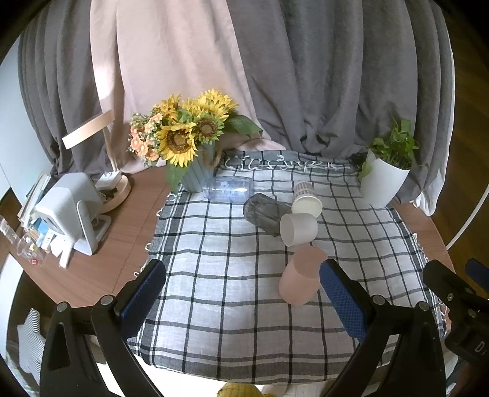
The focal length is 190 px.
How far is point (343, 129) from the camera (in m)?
0.462
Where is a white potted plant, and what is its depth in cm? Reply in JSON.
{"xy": [382, 179], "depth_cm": 40.3}
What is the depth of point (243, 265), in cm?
36.9
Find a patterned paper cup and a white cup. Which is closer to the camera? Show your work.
Patterned paper cup: at (305, 199), depth: about 41.4 cm
White cup: at (298, 229), depth: about 35.5 cm
Compare the depths: 35.5 < 41.4
Closer: white cup
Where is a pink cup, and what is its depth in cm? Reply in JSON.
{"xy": [301, 279], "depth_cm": 24.5}
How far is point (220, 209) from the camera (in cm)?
48.6
